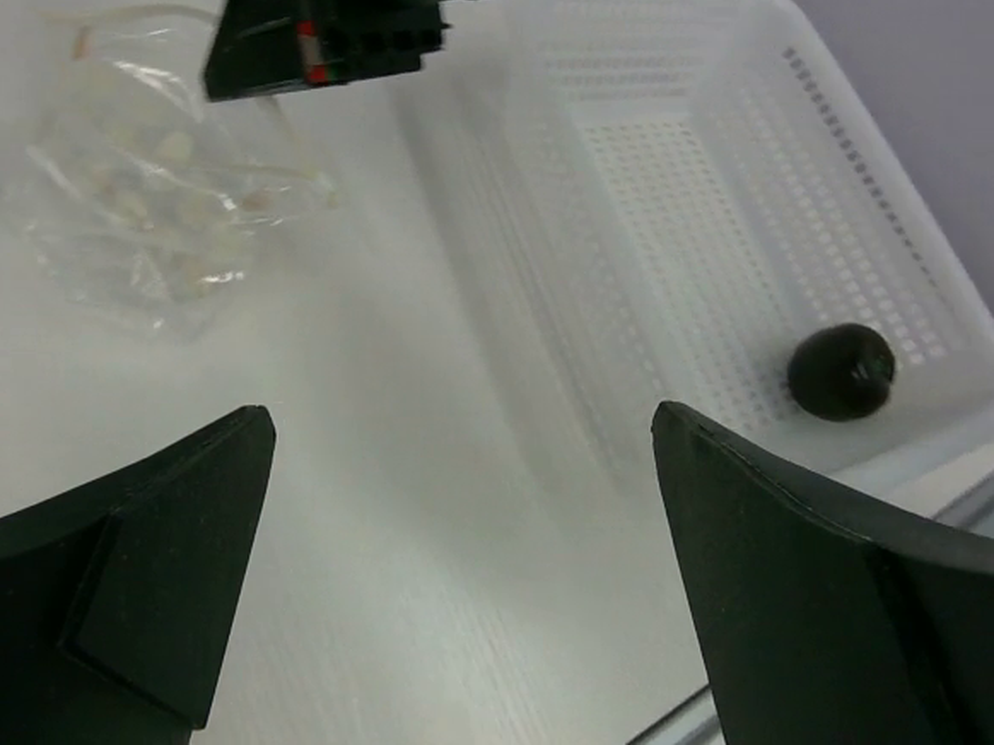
[INFO] gripper lateral delta to the fake food: right by 0.245 metres
[INFO] TCP advance needed to reach the fake food: 0.177 metres
